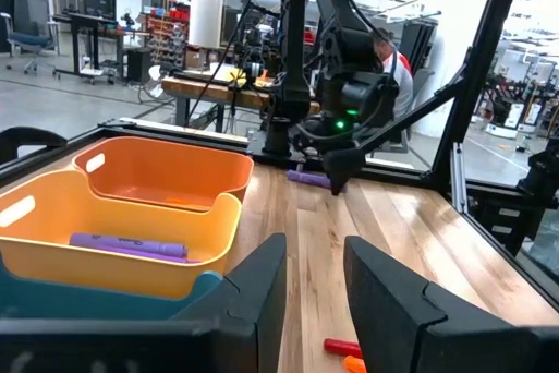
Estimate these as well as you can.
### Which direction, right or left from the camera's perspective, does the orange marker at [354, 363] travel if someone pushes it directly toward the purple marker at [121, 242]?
Left.

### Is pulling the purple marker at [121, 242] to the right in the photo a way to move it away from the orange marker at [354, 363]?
No.

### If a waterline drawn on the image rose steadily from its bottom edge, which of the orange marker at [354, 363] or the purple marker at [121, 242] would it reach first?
The orange marker.

